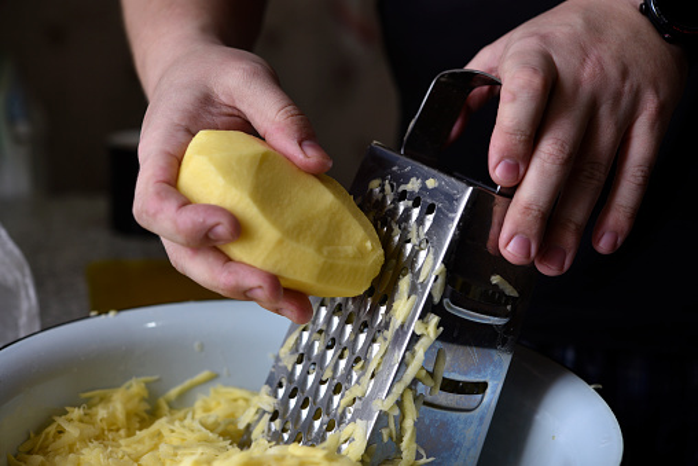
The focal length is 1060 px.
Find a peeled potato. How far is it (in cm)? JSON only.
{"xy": [282, 213], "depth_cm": 46.5}
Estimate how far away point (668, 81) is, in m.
0.499
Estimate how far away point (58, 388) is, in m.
0.563
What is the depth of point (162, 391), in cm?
60.5
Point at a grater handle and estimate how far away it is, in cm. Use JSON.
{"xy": [441, 113], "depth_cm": 56.2}
